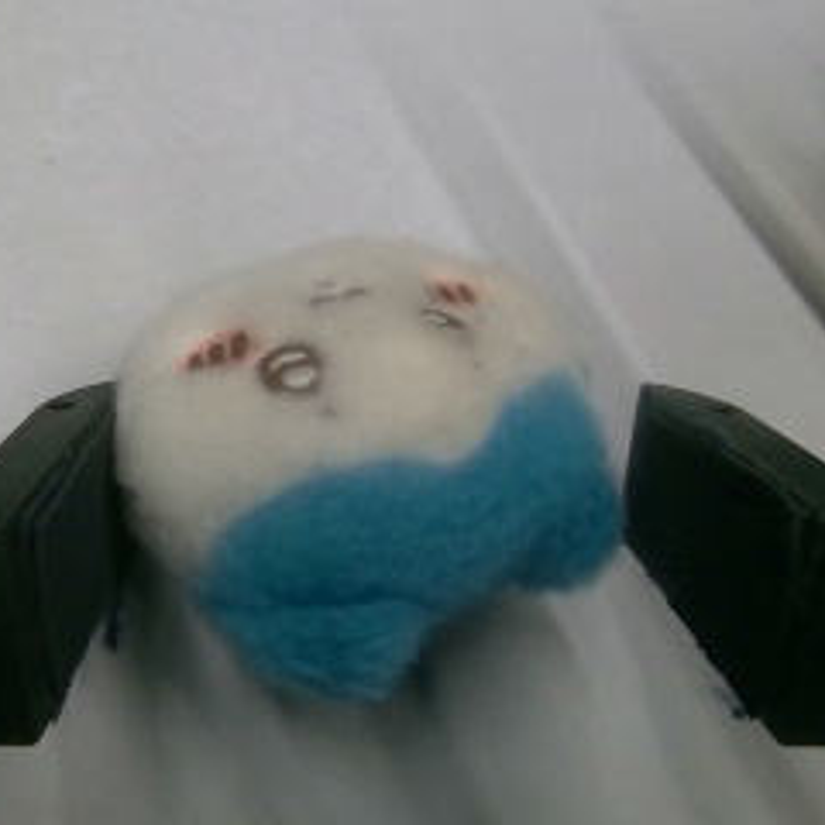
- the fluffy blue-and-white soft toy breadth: 52 mm
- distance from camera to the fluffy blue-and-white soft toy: 90 mm
